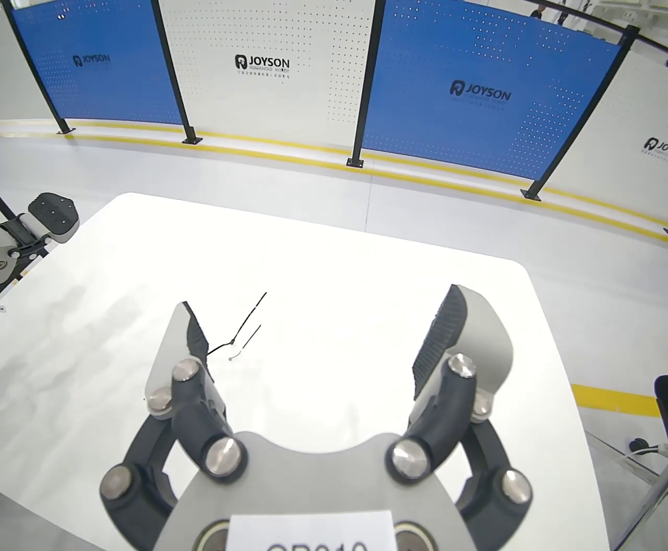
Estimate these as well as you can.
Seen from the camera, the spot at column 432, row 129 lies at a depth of 5.9 ft.
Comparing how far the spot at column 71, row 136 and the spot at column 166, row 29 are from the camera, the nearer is the spot at column 166, row 29.
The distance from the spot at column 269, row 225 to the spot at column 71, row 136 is 9.2 ft.
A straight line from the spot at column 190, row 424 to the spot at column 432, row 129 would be 7.2 ft long.
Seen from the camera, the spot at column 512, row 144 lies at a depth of 5.8 ft.
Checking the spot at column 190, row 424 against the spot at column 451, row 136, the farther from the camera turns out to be the spot at column 451, row 136.
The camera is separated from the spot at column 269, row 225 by 1.9 ft.
